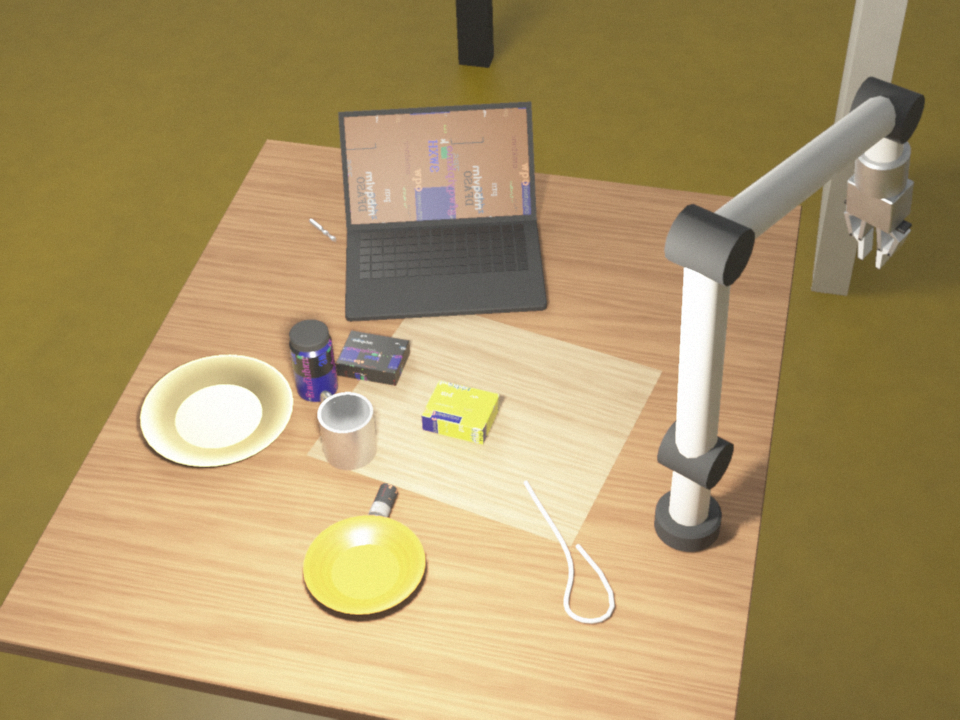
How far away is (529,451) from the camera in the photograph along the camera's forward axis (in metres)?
1.985

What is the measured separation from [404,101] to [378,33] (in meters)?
0.381

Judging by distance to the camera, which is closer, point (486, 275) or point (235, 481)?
point (235, 481)

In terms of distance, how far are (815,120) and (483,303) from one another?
2199 millimetres

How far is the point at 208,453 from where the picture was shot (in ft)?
6.523

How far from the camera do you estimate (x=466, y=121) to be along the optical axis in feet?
7.513

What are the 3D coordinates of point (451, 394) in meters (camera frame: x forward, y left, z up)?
(2.024, 0.040, -0.049)

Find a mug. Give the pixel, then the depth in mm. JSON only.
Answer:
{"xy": [347, 418], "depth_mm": 2000}

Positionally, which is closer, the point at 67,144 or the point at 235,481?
the point at 235,481

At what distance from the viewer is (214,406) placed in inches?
81.05

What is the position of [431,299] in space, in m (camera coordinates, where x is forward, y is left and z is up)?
(2.194, 0.074, 0.093)

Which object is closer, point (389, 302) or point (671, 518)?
point (671, 518)

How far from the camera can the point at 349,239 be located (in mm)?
2300

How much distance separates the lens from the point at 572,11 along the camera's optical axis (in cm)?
452.2

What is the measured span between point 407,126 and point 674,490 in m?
0.803

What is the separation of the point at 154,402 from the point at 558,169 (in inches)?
82.76

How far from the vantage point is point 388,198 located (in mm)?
2308

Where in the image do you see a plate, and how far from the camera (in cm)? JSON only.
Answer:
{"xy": [216, 410], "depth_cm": 205.3}

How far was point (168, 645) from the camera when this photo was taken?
69.99 inches
